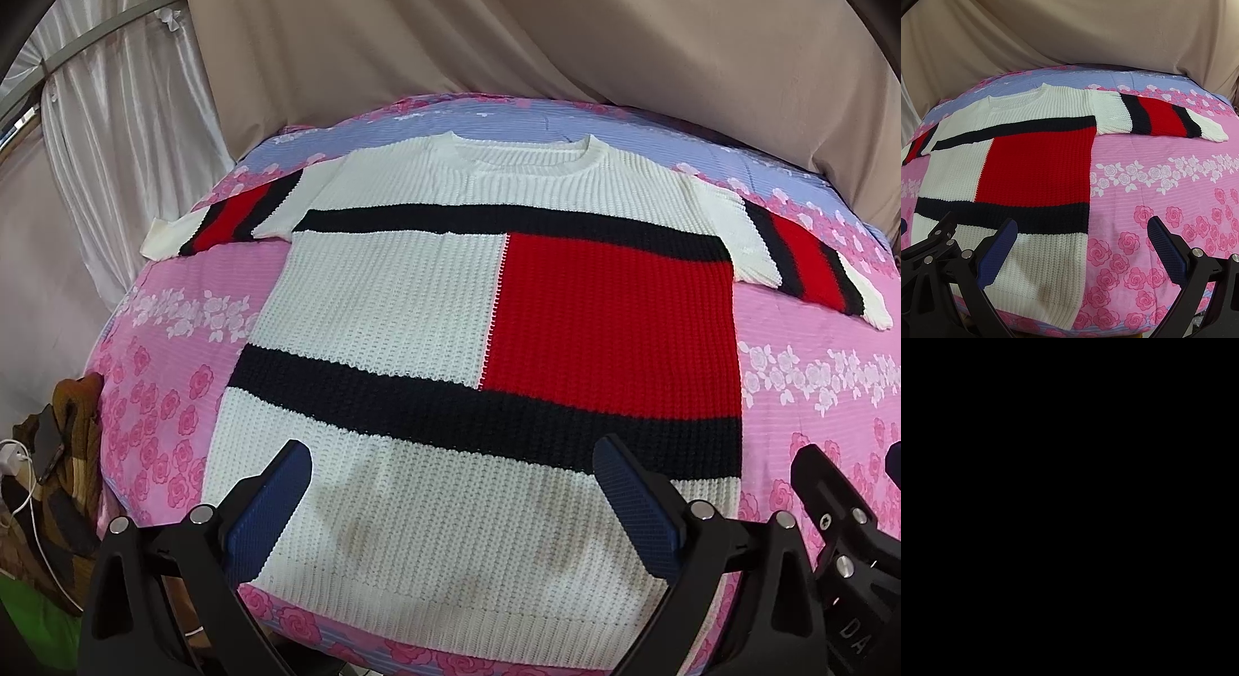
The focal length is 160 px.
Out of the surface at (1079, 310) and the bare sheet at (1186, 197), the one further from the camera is the bare sheet at (1186, 197).
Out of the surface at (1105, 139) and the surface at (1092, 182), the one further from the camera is the surface at (1105, 139).
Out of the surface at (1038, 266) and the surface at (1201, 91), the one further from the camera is the surface at (1201, 91).
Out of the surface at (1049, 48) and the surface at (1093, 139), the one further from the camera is the surface at (1049, 48).
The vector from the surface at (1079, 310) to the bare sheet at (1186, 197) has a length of 25.3 cm.
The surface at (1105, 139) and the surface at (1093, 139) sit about 2.5 cm from each other.
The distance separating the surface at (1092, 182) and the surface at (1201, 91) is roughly 59.2 cm.
